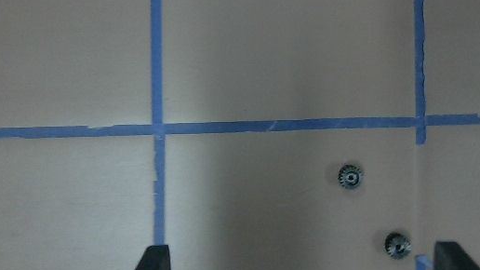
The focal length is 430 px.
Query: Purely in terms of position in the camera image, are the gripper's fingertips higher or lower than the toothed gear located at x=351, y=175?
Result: Lower.
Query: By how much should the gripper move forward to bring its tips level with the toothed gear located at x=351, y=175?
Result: 0.233 m.
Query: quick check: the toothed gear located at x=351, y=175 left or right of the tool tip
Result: Right.
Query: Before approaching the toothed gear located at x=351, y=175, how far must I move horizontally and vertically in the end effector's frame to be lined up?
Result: 0.064 m to the right, then 0.041 m down.
